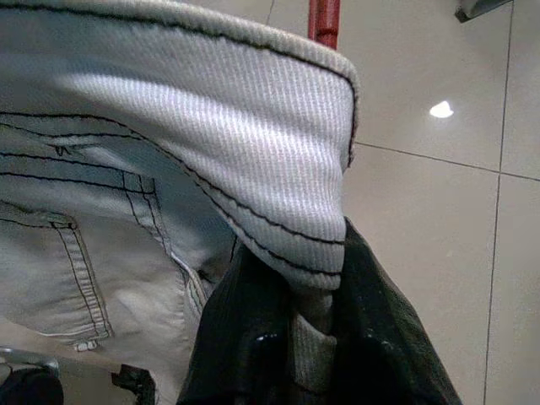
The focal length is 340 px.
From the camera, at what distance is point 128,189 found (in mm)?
104

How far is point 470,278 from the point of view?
70.8cm

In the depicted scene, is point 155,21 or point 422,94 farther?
point 422,94

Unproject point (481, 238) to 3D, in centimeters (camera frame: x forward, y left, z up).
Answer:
(73.2, -45.4, -8.7)

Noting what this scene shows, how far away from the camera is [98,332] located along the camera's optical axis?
0.665ft

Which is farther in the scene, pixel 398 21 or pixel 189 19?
pixel 398 21

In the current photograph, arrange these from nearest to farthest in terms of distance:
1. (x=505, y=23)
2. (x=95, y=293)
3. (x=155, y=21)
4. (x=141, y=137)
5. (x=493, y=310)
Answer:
(x=155, y=21), (x=141, y=137), (x=95, y=293), (x=493, y=310), (x=505, y=23)

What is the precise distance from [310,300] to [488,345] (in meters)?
0.802

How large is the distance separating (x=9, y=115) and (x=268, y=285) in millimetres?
74

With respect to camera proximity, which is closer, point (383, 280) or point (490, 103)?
point (383, 280)

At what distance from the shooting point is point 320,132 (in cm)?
5.7

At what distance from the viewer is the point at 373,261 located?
0.222 ft

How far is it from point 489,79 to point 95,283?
94.9cm

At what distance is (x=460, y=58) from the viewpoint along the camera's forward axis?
82.5cm

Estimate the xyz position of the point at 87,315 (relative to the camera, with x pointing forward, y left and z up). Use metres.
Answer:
(0.196, 0.108, -0.069)

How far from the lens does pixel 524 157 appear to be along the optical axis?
776 millimetres

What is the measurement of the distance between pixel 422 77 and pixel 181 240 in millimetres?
861

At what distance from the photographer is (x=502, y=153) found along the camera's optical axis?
2.554 feet

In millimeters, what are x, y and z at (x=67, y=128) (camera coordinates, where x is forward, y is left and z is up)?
(78, 47, 16)

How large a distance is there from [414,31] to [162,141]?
0.950 m

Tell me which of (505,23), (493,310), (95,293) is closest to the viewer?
(95,293)

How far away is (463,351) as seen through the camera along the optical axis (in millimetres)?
671

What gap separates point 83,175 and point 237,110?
6.9 centimetres
